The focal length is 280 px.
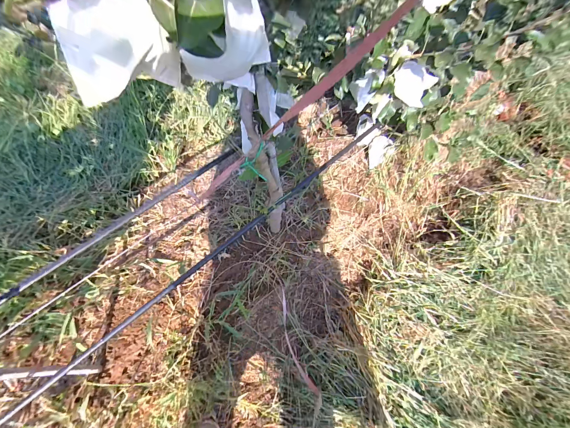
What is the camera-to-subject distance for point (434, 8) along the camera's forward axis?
0.788 metres

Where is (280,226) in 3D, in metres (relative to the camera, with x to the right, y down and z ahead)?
(-0.015, 0.043, 1.012)

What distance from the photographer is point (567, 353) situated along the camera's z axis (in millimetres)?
901

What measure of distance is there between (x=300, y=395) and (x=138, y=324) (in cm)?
54.9

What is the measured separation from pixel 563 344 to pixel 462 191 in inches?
23.29

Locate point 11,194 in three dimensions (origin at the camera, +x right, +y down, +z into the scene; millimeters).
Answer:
(-1112, -78, 1148)

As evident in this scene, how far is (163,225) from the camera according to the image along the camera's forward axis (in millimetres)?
1081

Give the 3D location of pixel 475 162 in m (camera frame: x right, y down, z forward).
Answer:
(0.902, -0.244, 1.340)

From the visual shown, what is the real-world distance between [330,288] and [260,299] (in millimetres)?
262

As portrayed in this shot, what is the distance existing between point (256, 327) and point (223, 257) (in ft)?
0.867

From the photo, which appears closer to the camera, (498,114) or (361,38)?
(361,38)

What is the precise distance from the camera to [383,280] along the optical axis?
103.0 centimetres

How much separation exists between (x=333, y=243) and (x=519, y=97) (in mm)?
1160

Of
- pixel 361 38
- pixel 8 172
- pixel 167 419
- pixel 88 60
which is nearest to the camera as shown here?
pixel 88 60

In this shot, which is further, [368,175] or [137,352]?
[368,175]

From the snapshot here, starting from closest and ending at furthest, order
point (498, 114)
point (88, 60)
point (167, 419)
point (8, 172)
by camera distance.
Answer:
point (88, 60), point (167, 419), point (8, 172), point (498, 114)

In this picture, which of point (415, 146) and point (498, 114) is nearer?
point (415, 146)

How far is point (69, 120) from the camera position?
1.307m

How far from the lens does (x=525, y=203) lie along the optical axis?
1094 mm

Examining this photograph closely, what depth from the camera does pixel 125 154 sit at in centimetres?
130.7

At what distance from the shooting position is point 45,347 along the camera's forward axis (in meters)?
0.861

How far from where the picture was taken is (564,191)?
3.616 feet

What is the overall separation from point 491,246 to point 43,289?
5.124ft
